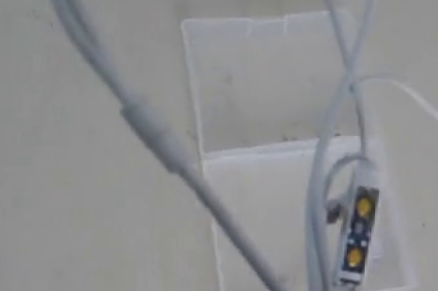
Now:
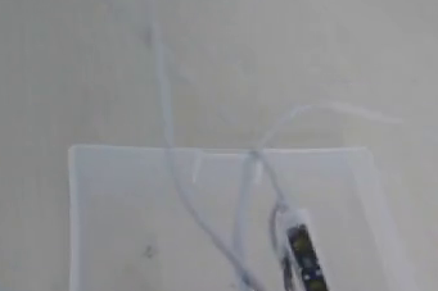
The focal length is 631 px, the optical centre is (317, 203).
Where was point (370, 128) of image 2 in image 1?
out of view
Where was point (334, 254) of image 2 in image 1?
[332, 79]
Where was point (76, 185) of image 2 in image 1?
[187, 43]
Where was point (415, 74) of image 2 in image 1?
out of view
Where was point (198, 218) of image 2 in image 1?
[255, 60]
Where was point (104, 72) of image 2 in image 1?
out of view
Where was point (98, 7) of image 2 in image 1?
out of view
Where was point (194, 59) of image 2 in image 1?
out of view
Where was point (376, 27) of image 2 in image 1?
out of view
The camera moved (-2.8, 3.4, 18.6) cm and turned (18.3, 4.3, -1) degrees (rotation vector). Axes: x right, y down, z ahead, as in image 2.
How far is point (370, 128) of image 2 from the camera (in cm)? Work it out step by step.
Same point in image 1: out of view, so can't triangulate
Depth by eye ~ 28.7 cm
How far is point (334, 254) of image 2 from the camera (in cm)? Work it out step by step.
Same point in image 1: (332, 79)
Lens distortion: small
Without the rotation = (332, 79) rotated by (-18.3, -4.3, 1) degrees = (285, 282)
Disparity in x = 285 - 334 = -49 px
Pixels from centre = 285 - 317 = -32 px
Depth = (focal length * move right - pixels from centre * move ahead) / disparity = (631 * (-2.8) - (-32) * 18.6) / (-49) = (-1766.8 - (-595.2)) / (-49) = -1171.6 / (-49) = 23.9 cm
